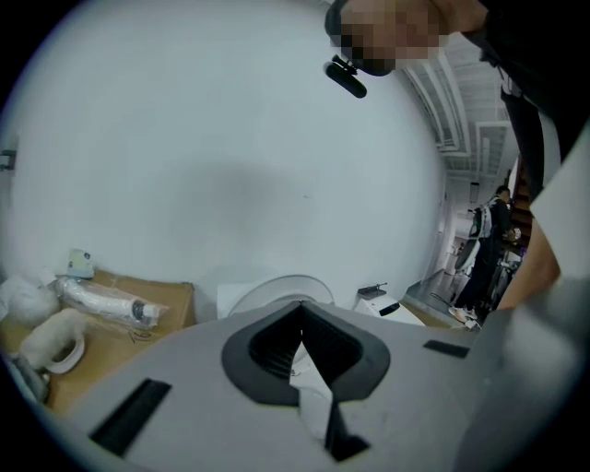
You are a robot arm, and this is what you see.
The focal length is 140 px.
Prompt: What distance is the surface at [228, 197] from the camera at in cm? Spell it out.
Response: Forty-two centimetres.

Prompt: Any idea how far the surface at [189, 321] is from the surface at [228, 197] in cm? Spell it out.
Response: Forty-one centimetres.

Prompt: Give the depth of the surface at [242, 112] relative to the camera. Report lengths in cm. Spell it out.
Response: Thirty-seven centimetres.

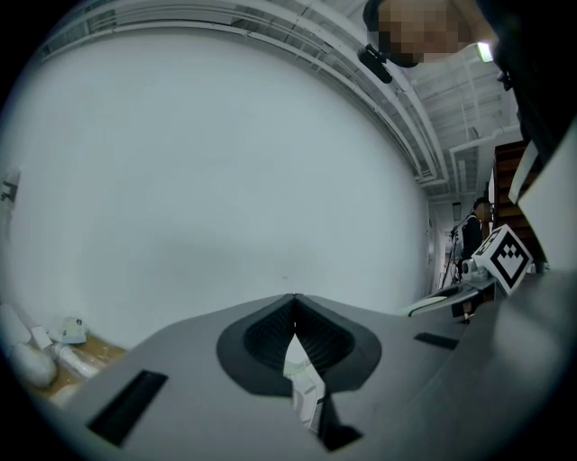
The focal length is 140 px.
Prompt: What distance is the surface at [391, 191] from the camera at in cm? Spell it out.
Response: One hundred seven centimetres.

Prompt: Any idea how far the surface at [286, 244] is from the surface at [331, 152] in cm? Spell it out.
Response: Sixty centimetres.

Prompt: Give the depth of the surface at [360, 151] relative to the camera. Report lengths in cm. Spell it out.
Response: Eighty-seven centimetres.

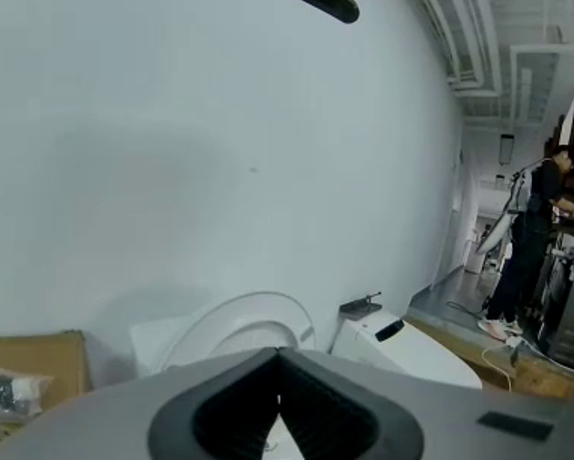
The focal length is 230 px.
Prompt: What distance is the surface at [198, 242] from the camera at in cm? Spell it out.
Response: Fifty-one centimetres.

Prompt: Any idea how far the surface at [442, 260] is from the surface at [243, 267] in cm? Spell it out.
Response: Three hundred four centimetres.

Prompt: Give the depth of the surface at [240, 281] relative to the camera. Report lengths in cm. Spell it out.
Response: Sixty-one centimetres.

